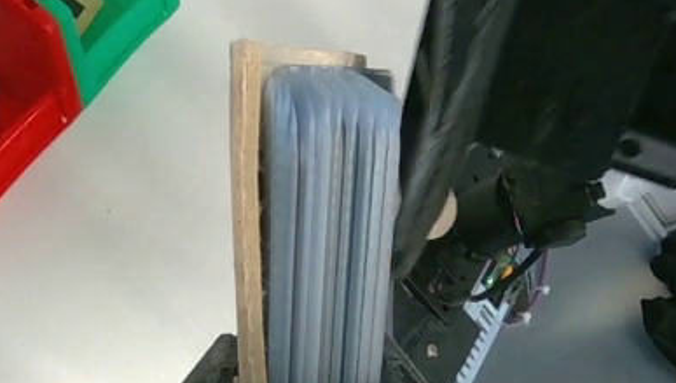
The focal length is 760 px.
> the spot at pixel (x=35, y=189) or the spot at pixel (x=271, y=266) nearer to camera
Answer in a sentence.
The spot at pixel (x=35, y=189) and the spot at pixel (x=271, y=266) differ in depth, and the closer of them is the spot at pixel (x=271, y=266).
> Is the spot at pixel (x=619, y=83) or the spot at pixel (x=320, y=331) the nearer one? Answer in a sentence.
Of the spot at pixel (x=619, y=83) and the spot at pixel (x=320, y=331), nearest the camera position is the spot at pixel (x=320, y=331).
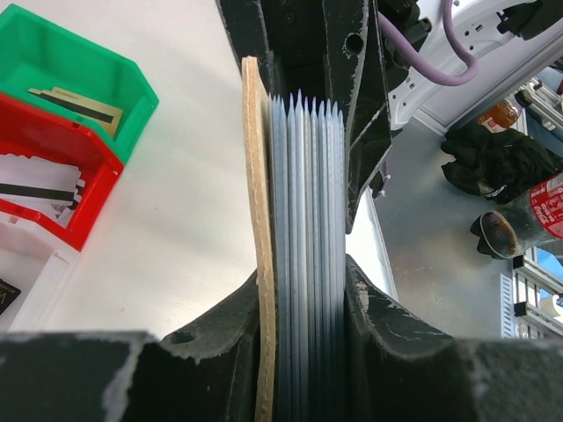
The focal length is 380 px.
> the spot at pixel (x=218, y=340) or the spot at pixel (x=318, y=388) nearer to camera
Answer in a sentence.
The spot at pixel (x=218, y=340) and the spot at pixel (x=318, y=388) differ in depth, and the closer of them is the spot at pixel (x=218, y=340).
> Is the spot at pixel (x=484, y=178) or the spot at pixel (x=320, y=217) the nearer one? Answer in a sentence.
Of the spot at pixel (x=484, y=178) and the spot at pixel (x=320, y=217), nearest the camera position is the spot at pixel (x=320, y=217).
